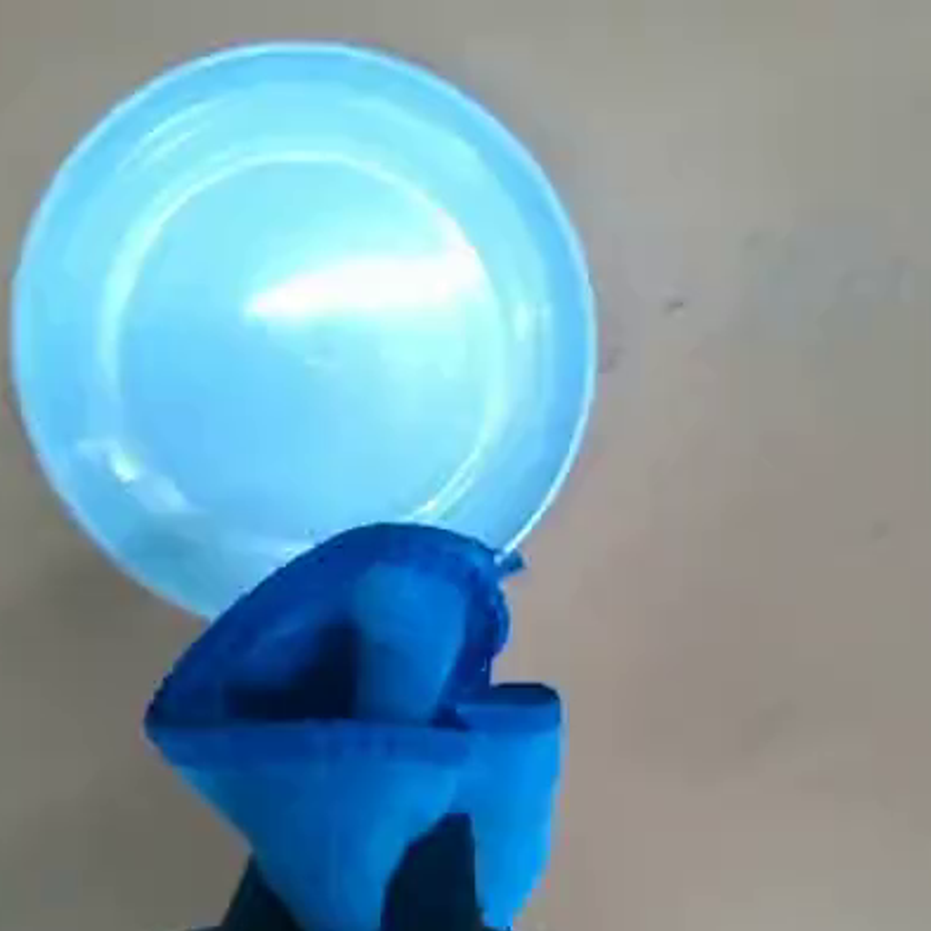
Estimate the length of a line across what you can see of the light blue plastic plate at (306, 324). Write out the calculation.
Actual span ≈ 19.6 cm
Edges: (14, 379), (579, 252)
Span in the image = √((579 − 14)² + (379 − 252)²) = 579 px
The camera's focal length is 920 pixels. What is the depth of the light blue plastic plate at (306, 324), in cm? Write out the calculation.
Distance = focal length × actual span / span in the image = 920 × 19.6 / 579 = 31.1 cm
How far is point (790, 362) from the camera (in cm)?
36.7
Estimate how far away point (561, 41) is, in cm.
32.4
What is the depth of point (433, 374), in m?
0.338
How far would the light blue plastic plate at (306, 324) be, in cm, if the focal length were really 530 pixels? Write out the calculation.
Distance = focal length × actual span / span in the image = 530 × 19.6 / 579 = 17.9 cm
